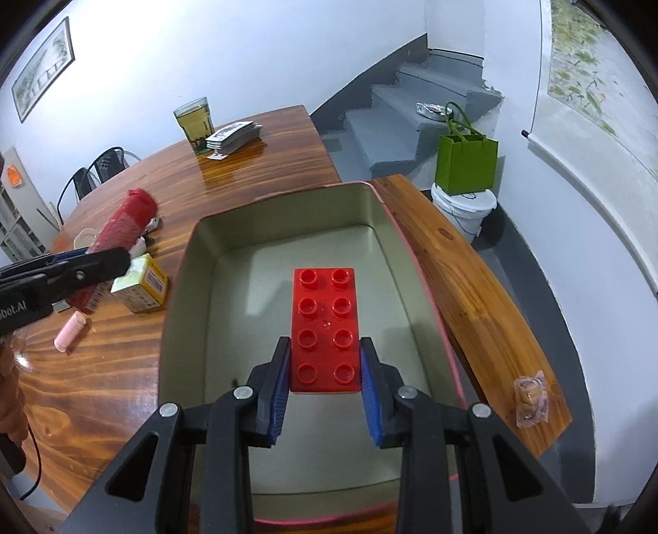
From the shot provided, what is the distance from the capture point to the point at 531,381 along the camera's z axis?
35.7 centimetres

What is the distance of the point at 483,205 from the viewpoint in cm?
90.1

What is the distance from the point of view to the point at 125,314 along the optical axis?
24.0 centimetres

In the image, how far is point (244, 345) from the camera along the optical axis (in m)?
0.20

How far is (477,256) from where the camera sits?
609mm

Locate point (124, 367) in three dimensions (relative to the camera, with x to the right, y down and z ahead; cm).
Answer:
(-21.6, 9.4, 19.8)

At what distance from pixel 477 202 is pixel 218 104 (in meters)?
1.84

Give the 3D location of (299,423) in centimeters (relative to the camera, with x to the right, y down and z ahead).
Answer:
(-1.8, 10.1, 15.9)

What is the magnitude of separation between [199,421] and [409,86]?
6.135 ft

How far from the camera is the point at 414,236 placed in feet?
2.21

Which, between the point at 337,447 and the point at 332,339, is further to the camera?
the point at 337,447

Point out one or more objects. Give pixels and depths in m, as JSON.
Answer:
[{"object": "green bag", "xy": [466, 164], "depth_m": 0.851}, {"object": "red eight-stud brick", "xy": [324, 328], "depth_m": 0.113}, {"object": "pink-rimmed box", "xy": [185, 287], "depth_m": 0.190}, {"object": "can", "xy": [123, 228], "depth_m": 0.117}]

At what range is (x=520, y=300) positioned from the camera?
929mm

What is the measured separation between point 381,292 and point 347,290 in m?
0.10

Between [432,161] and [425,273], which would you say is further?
[432,161]

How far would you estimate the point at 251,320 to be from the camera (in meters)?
0.21

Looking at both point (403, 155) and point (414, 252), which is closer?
point (414, 252)

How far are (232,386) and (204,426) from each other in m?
0.13
